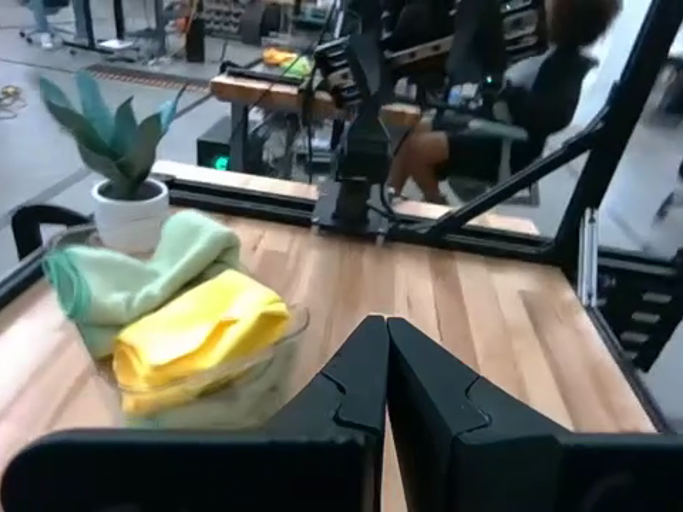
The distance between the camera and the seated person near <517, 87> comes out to 77.0 in.
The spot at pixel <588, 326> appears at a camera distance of 25.2 in.
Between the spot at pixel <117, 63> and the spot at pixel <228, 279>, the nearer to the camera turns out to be the spot at pixel <228, 279>.
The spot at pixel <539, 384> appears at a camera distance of 20.8 in.
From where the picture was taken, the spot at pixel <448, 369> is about 3.0 in away.
